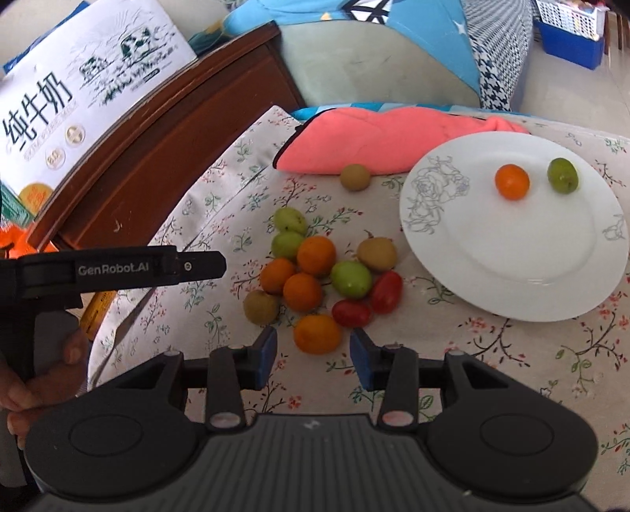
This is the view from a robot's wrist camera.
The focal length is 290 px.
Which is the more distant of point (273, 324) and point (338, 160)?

point (338, 160)

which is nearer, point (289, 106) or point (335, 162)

point (335, 162)

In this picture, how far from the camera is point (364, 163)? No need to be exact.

0.29 m

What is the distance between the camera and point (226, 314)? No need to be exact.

0.26 m

